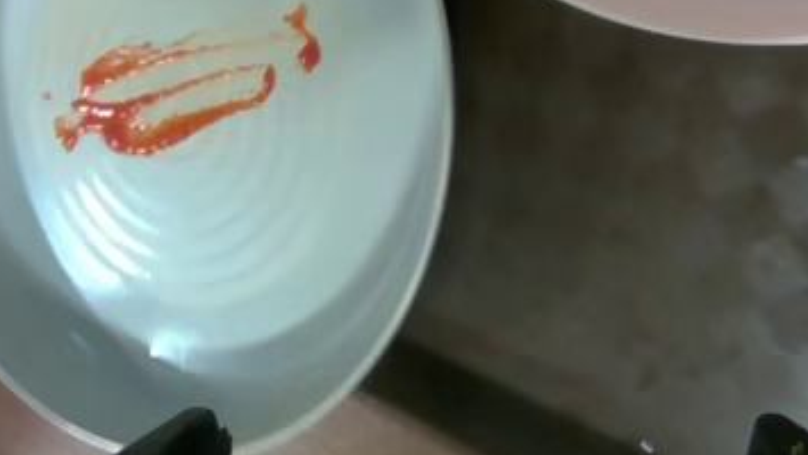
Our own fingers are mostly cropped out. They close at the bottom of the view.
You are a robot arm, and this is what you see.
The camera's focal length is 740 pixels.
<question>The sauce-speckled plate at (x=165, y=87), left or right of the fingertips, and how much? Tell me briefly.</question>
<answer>It's 3.5 inches to the left.</answer>
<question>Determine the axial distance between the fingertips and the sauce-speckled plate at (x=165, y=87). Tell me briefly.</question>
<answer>The sauce-speckled plate at (x=165, y=87) is 4.9 inches ahead.</answer>
